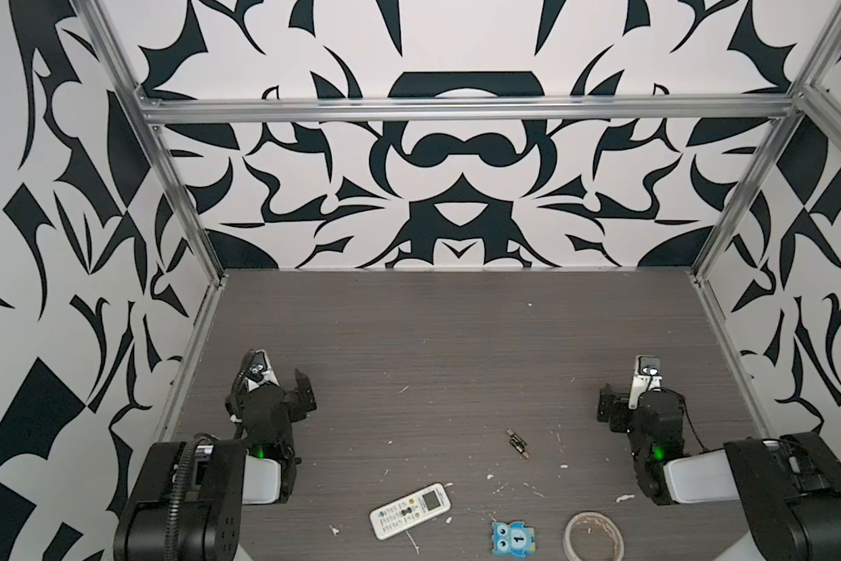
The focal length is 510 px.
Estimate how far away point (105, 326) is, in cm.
87.4
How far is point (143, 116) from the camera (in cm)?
93.6
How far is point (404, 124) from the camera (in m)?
0.992
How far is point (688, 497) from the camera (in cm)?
66.7
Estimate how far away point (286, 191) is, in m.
1.102
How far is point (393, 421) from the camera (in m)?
0.988
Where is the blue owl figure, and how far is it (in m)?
(517, 538), 0.828 m
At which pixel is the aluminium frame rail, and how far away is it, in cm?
(306, 105), 96.0 cm
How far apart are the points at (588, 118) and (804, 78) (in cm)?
36.8
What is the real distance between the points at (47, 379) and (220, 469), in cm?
45.0
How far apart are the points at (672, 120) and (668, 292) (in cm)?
41.3
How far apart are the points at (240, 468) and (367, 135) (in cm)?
70.7
